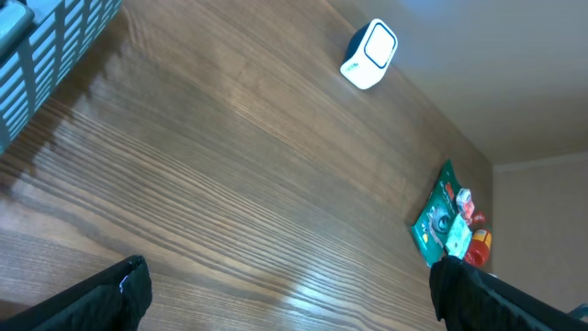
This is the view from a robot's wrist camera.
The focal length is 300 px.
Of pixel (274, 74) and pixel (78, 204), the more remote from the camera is pixel (274, 74).
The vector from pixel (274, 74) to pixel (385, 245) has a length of 43.2 centimetres.
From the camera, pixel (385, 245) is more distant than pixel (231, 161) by 18.1 centimetres.
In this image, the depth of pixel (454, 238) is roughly 80.1 centimetres.
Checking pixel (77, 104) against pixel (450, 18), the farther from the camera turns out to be pixel (450, 18).
